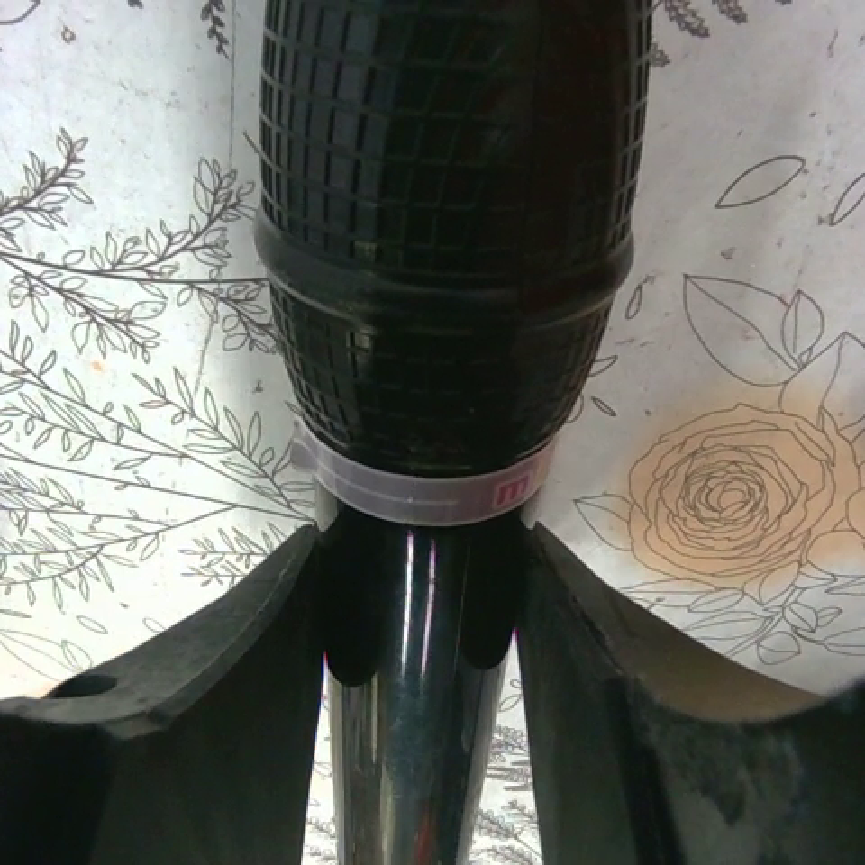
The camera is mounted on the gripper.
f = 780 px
Distance between end-effector fingertips and the glossy black microphone seen at <453, 109>?
[a] 0.132m [b] 0.087m
[b]
